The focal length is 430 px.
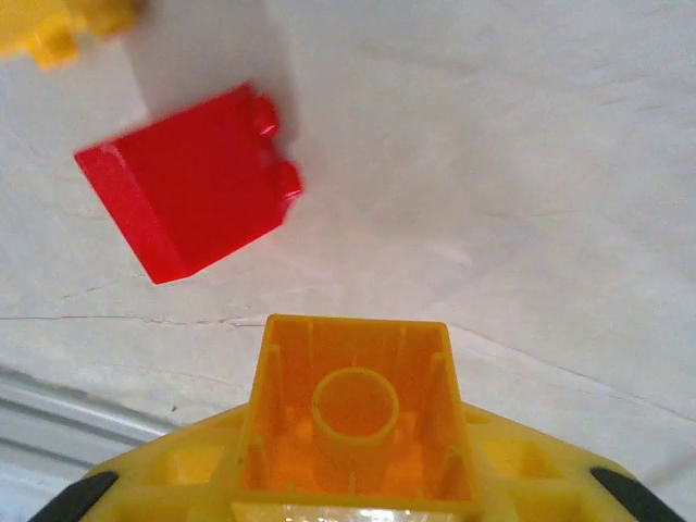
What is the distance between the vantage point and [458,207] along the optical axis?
11.4 cm

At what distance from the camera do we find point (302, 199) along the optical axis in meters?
0.116

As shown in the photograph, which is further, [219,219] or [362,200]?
[362,200]

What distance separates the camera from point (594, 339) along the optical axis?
0.133 meters

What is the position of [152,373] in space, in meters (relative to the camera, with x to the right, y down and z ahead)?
(-0.071, 0.041, 0.158)

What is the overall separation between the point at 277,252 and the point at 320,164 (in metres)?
0.030

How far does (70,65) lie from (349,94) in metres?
0.068

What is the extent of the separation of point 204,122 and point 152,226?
2.4 centimetres

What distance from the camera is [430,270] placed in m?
0.125

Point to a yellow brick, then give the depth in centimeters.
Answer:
(352, 419), 7.9 centimeters

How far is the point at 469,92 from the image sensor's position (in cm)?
9.8

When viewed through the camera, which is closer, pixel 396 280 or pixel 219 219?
pixel 219 219

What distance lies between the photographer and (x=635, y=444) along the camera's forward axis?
0.157 metres

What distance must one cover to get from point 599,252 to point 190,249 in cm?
10.7

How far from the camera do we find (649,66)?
0.303 feet

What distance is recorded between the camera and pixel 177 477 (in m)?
0.065

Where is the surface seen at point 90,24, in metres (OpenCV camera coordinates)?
(-0.051, -0.048, 0.085)

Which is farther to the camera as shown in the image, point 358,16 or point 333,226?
point 333,226
